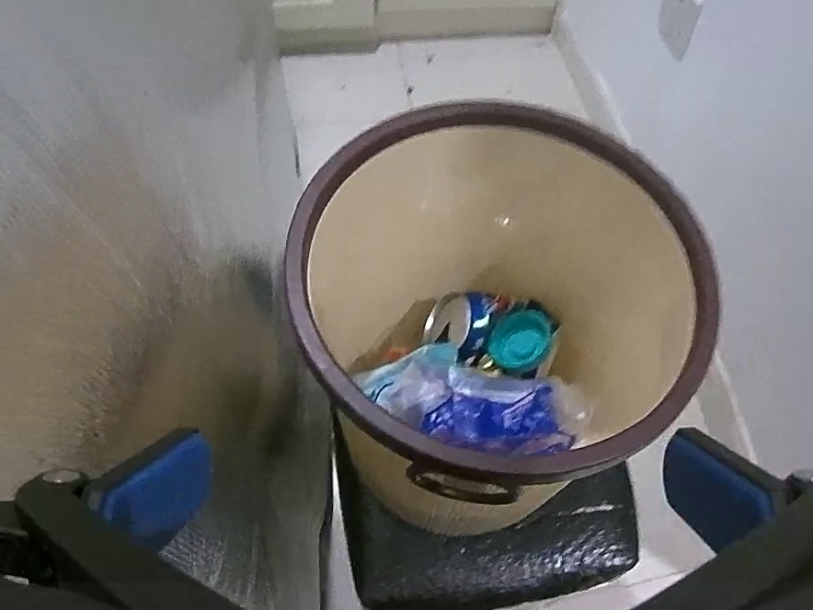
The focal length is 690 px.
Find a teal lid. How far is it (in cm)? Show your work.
Position in the image: (518, 344)
Edges: (491, 329), (547, 350)
Span in pixels = sqrt((547 - 491)^2 + (350 - 329)^2) = 60 px
Actual span: about 4.9 cm
Depth = focal length * actual span / span in pixels = 690 * 4.9 / 60 = 56.4 cm
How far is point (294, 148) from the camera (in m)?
1.051
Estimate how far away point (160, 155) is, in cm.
33.0
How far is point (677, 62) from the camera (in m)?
0.881
